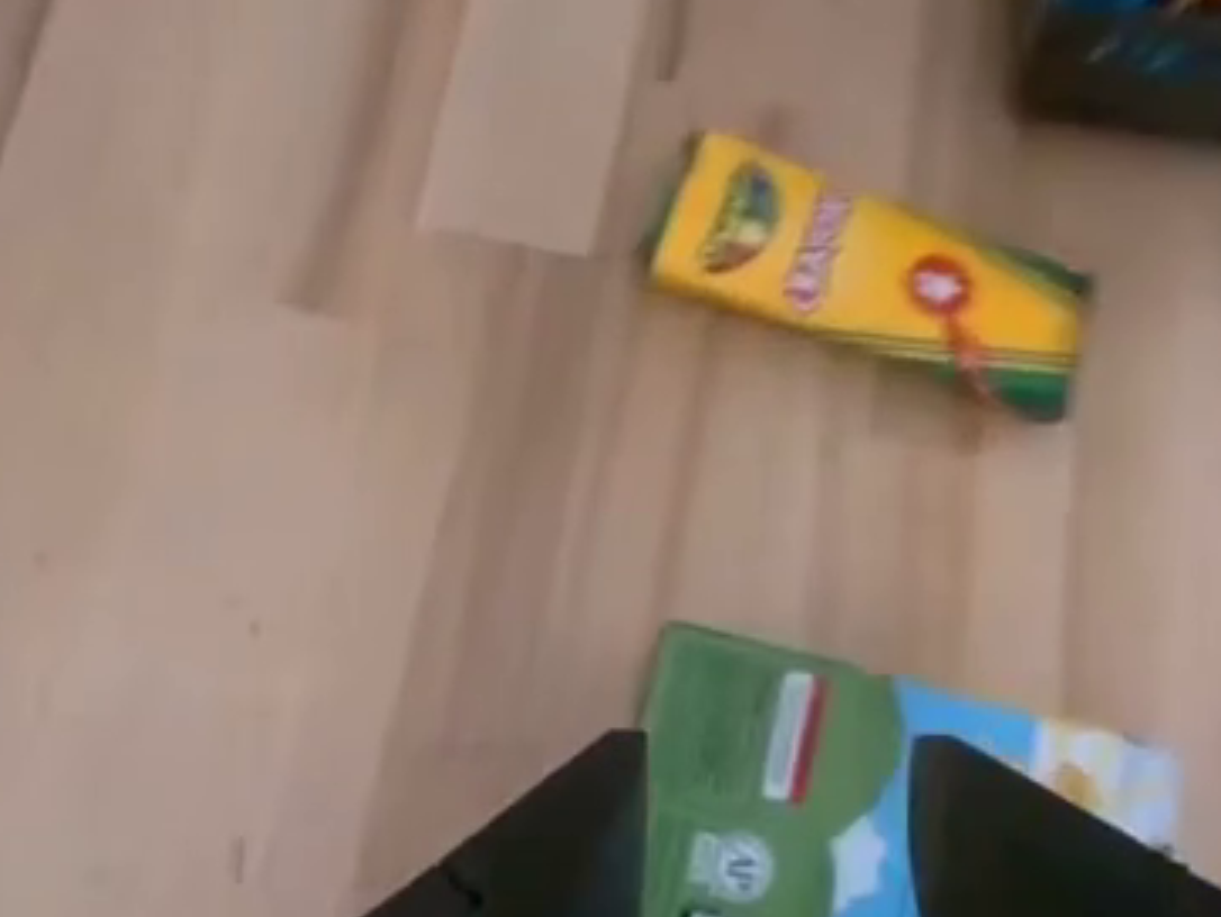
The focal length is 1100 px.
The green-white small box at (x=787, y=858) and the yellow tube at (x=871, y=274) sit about 13cm from each other.
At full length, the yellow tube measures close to 10cm.
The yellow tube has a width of 4cm.
